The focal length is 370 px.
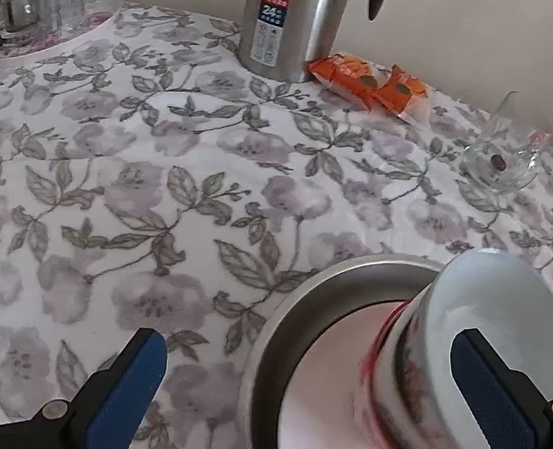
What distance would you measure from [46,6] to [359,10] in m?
0.481

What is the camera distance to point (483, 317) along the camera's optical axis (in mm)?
170

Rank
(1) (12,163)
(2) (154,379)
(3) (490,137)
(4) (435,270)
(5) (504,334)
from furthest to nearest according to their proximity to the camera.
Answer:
(3) (490,137) → (1) (12,163) → (4) (435,270) → (5) (504,334) → (2) (154,379)

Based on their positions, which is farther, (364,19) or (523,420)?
(364,19)

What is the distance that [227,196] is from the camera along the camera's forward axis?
0.346 metres

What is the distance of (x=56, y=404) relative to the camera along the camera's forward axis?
70 mm

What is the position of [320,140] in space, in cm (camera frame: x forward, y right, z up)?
(41.0, 4.9, 9.5)

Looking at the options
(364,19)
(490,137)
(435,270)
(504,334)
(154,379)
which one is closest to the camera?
(154,379)

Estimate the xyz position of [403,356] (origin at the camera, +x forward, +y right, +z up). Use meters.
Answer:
(0.142, 0.053, -0.055)

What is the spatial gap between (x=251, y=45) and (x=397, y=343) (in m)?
0.416

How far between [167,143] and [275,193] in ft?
0.410

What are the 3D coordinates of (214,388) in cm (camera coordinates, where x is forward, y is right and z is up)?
(24.8, -4.7, -11.8)

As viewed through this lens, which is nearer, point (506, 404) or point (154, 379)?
point (506, 404)

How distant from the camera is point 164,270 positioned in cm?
29.4

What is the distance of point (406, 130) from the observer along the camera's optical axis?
44.3cm

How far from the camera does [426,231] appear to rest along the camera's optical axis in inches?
14.31

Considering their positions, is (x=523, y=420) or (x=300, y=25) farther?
(x=300, y=25)

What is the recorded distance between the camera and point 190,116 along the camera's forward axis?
0.398 m

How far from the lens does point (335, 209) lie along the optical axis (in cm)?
35.8

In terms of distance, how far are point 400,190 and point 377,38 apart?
11.99 inches

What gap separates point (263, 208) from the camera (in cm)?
34.6

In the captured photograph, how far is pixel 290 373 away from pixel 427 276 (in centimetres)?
13.1

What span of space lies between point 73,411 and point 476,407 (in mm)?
106
